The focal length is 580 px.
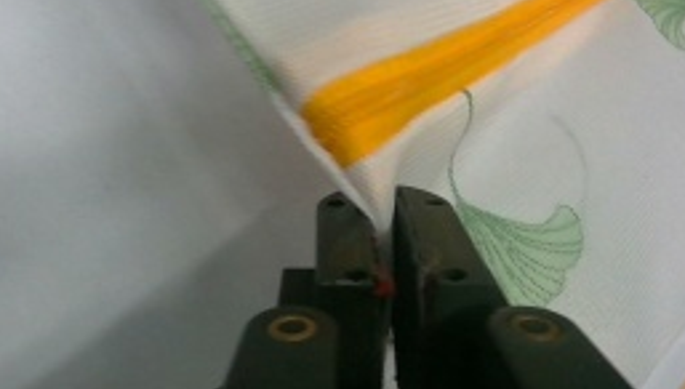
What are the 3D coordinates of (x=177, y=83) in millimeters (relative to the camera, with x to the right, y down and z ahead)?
(-35, -23, 121)

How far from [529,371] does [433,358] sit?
0.055 ft

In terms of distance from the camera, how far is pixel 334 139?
0.411ft

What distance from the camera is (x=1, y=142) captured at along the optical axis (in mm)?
115

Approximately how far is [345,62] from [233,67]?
0.029 meters

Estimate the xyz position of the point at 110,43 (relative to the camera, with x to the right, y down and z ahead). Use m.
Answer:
(-0.047, -0.031, 0.118)

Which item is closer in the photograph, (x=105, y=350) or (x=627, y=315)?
(x=105, y=350)

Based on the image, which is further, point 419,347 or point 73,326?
point 73,326

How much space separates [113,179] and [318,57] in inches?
2.17

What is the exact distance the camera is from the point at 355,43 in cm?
14.9

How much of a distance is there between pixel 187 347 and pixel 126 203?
0.033 metres

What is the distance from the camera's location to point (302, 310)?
0.238 feet

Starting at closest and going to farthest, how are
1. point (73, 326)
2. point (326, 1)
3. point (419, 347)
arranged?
point (419, 347) < point (73, 326) < point (326, 1)

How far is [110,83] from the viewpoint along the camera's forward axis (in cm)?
11.7

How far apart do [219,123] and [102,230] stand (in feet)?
0.107

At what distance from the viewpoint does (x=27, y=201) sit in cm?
11.3

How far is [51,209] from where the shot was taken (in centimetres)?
11.5

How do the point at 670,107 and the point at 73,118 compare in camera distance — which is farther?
the point at 670,107

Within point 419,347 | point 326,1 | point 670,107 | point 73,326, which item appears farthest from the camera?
point 670,107

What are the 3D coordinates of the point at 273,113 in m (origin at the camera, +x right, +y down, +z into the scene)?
(-0.016, -0.018, 0.130)

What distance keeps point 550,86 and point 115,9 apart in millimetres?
131

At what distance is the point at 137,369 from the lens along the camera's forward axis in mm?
111

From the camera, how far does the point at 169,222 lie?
122mm
